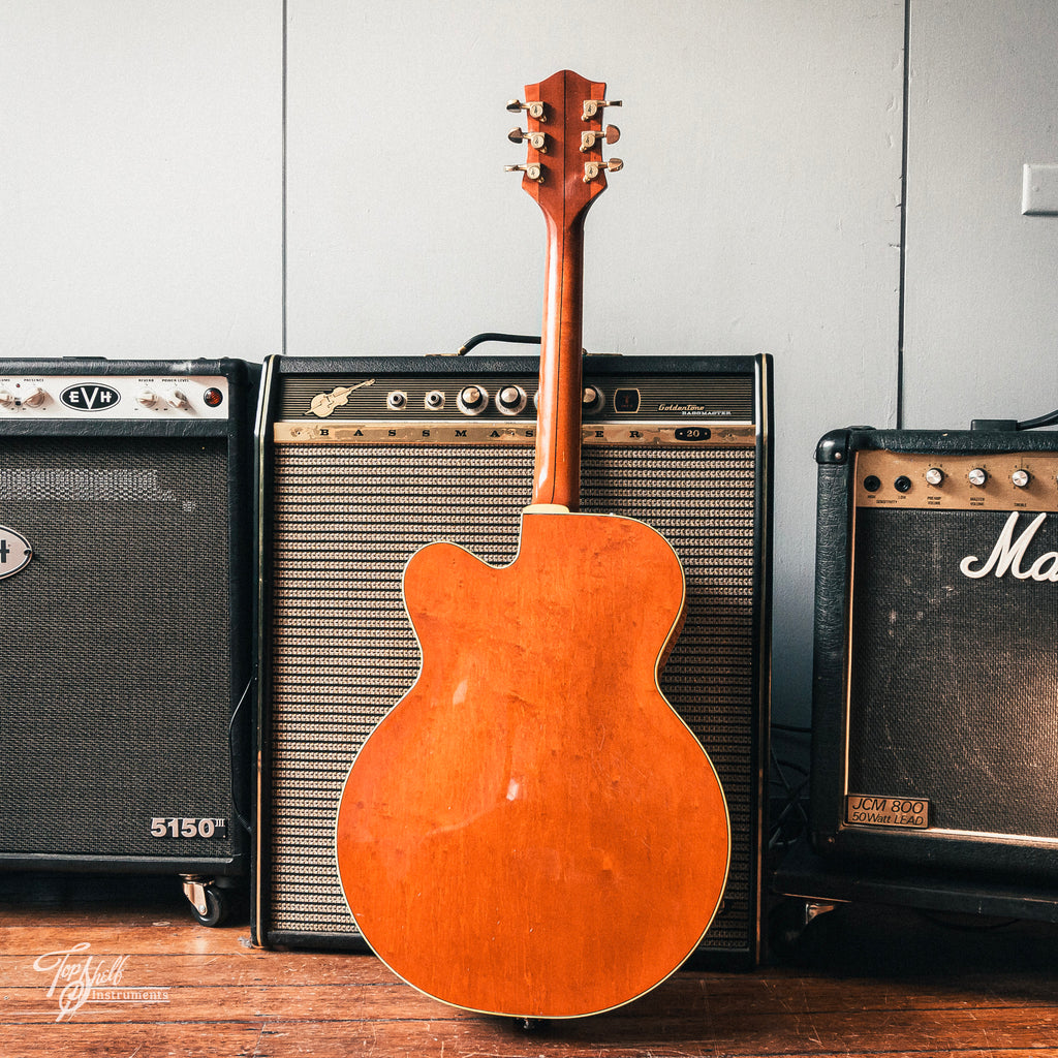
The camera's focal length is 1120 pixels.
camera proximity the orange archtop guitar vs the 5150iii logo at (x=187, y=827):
the orange archtop guitar
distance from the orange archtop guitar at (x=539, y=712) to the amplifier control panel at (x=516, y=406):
0.36 metres
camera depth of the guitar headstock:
1.29 metres
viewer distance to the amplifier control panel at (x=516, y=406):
1.30 metres
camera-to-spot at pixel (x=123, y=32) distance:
1.68 metres
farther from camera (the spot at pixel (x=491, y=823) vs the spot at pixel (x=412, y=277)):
the spot at pixel (x=412, y=277)
